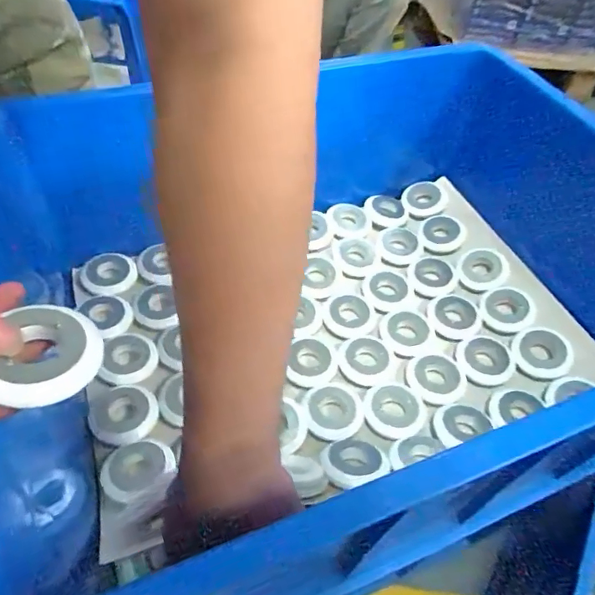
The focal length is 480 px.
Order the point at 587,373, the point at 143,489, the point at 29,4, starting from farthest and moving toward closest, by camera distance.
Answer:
the point at 587,373 > the point at 29,4 > the point at 143,489

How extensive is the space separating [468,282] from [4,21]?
52.0cm

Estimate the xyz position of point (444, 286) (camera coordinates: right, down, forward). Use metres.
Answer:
(0.166, -0.013, 0.541)

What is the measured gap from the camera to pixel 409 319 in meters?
0.523

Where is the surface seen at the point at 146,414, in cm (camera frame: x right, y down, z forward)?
(-13.4, 10.4, 42.5)

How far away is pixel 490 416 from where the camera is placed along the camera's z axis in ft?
1.478

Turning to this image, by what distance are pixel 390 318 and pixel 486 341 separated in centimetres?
10.2

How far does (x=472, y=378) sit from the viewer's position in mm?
479

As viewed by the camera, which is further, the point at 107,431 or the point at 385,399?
the point at 385,399

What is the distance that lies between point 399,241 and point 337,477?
31.6 cm

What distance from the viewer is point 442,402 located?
45.7 centimetres

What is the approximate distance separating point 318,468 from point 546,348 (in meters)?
0.277

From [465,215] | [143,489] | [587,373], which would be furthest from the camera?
[465,215]

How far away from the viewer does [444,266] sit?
0.569 metres

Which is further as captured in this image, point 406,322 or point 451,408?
point 406,322

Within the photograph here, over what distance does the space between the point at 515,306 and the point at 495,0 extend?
4.555 ft

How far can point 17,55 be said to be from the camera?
421 millimetres

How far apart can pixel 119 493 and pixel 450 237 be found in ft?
1.515

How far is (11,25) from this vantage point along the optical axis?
411mm

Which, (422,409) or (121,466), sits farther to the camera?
(422,409)

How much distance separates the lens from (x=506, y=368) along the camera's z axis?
483 mm

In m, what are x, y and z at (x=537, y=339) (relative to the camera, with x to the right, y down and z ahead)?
(0.254, 0.045, 0.505)

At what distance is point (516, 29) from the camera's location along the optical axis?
159.9cm
